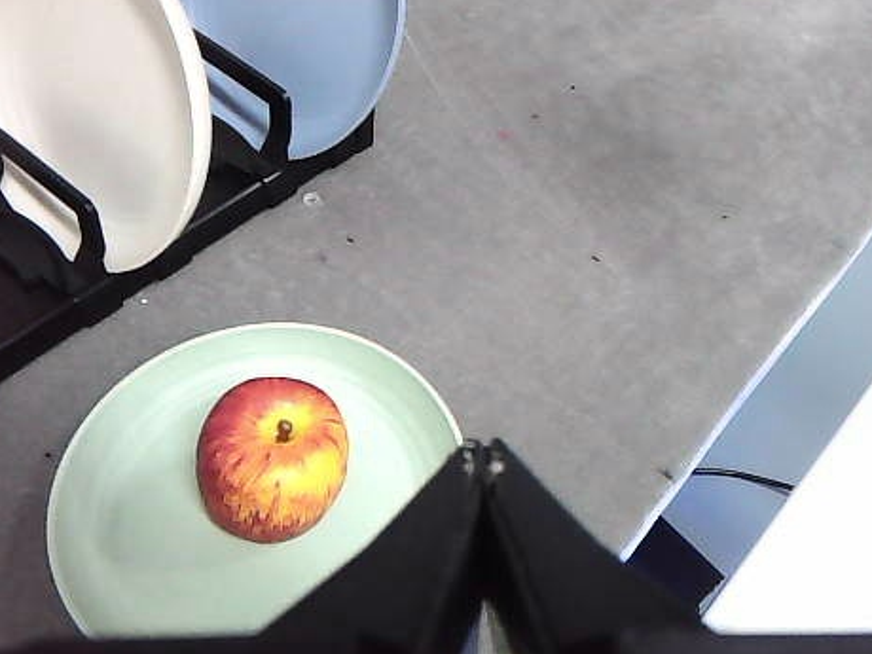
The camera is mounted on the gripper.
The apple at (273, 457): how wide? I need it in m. Best guess: 0.068 metres.
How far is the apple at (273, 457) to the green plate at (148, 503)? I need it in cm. Approximately 8.8 centimetres.
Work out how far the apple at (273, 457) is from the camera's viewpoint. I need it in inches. 15.4 inches.
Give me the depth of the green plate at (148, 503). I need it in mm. The green plate at (148, 503) sits about 433 millimetres away.
